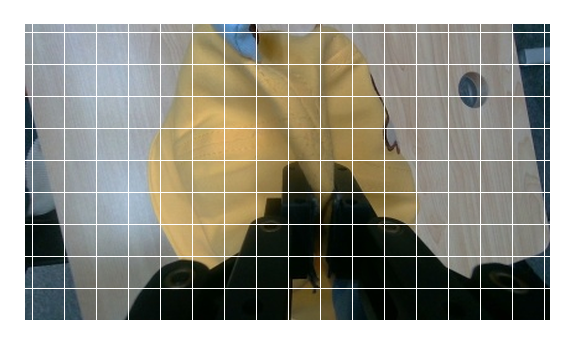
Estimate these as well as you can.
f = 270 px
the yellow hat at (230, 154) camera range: 14cm
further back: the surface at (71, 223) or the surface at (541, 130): the surface at (541, 130)
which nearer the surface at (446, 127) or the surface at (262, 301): the surface at (262, 301)
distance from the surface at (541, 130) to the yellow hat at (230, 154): 156cm
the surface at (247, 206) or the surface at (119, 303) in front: the surface at (247, 206)
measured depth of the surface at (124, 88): 28cm
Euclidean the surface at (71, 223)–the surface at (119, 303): 10cm
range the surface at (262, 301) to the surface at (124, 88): 31cm
